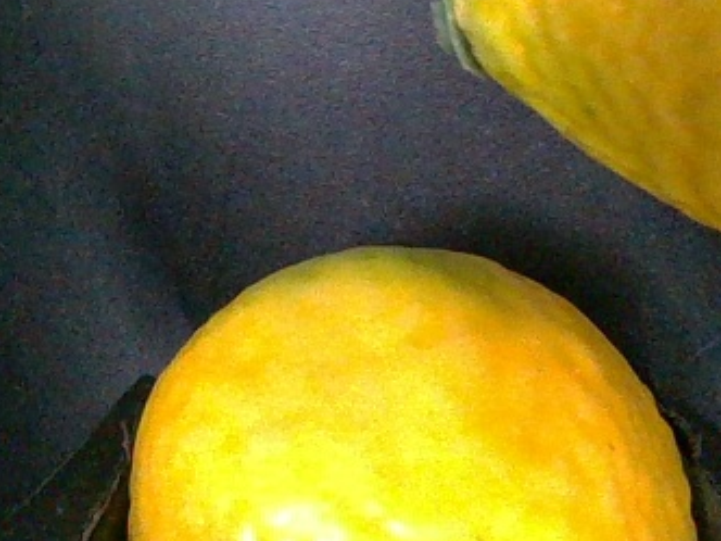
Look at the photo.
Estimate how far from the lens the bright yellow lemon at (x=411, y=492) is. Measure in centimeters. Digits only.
6.6
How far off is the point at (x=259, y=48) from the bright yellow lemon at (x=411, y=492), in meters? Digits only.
0.059
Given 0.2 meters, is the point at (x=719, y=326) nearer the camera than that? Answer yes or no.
Yes
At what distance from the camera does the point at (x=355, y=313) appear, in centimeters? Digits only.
7.5
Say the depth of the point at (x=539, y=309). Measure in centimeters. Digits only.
7.9
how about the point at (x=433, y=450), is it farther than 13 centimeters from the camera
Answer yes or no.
No
